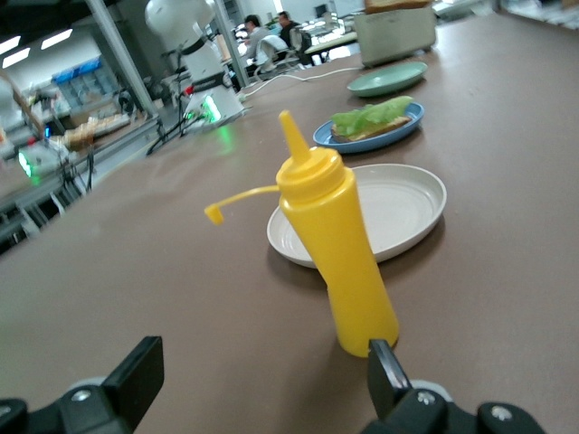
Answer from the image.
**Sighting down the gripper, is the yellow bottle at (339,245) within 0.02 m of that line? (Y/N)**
N

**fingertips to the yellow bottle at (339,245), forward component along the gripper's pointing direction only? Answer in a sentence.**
For the fingertips to be even with the yellow bottle at (339,245), the arm must advance 0.037 m.

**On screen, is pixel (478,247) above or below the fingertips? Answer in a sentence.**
In the image, pixel (478,247) is above the fingertips.

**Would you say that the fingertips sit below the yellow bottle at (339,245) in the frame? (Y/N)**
Y.

